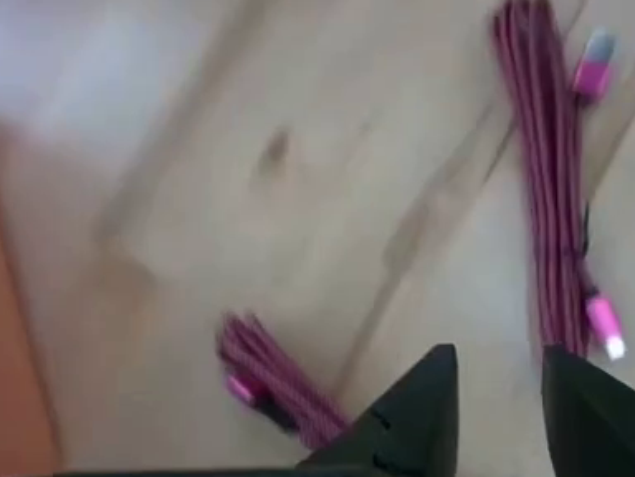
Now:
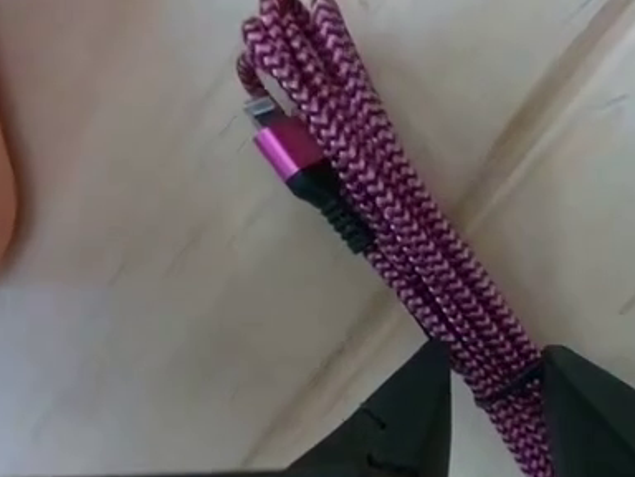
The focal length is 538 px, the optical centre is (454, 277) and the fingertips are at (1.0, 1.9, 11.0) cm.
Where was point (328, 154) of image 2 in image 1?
[267, 385]
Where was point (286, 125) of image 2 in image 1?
[245, 373]
